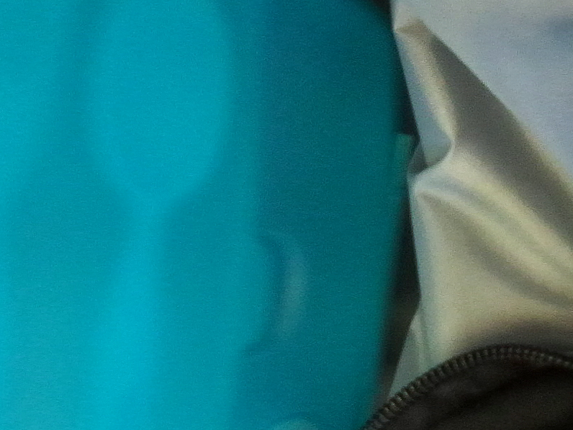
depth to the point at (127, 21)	0.16m
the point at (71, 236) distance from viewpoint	0.16m
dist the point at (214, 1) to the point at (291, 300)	0.07m
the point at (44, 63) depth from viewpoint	0.15m
